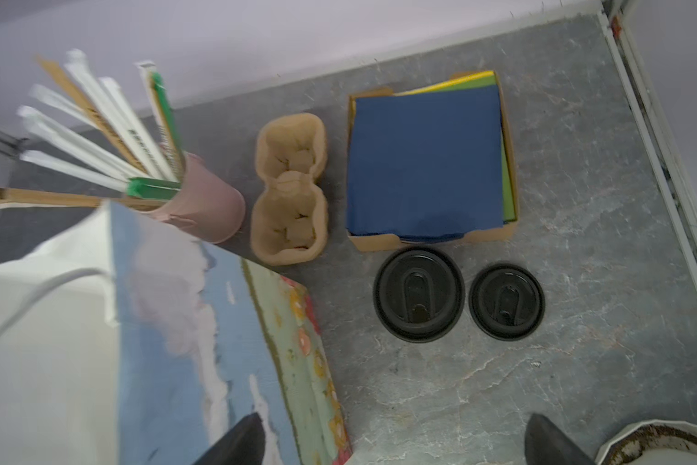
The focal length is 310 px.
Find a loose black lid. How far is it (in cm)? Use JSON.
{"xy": [506, 302], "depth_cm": 37.1}
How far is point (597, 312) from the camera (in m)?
0.367
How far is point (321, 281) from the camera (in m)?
0.436
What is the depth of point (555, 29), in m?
0.478
